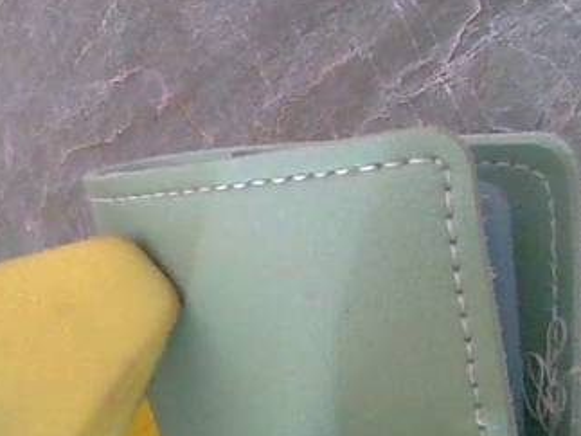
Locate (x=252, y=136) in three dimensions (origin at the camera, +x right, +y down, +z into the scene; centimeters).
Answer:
(-1.3, -2.8, 25.1)

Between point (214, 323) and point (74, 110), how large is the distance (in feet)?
0.869

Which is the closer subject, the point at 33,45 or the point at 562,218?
the point at 562,218

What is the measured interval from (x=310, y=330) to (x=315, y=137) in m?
0.143

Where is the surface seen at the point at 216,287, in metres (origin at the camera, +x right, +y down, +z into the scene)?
(-0.010, 0.010, 0.097)

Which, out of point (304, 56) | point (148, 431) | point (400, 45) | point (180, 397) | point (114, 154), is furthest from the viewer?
point (114, 154)

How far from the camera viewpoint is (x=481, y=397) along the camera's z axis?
3.29 inches

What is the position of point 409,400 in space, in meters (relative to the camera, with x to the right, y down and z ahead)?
(0.015, 0.023, 0.087)

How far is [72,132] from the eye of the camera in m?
0.341

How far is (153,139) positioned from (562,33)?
0.572ft

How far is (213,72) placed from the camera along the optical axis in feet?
0.856

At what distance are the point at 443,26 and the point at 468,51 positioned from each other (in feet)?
0.034

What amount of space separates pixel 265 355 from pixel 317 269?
0.016m

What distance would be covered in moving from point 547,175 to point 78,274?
2.52 inches

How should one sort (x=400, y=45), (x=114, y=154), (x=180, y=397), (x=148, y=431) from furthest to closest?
(x=114, y=154) → (x=400, y=45) → (x=148, y=431) → (x=180, y=397)

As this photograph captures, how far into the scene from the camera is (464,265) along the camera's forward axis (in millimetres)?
82

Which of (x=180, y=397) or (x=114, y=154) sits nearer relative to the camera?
(x=180, y=397)

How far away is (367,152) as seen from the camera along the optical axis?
85 millimetres

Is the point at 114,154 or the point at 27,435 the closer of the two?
the point at 27,435

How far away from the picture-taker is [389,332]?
8.7cm

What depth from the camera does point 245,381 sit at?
99 millimetres

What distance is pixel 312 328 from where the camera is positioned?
0.299ft

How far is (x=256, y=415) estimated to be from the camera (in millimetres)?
99
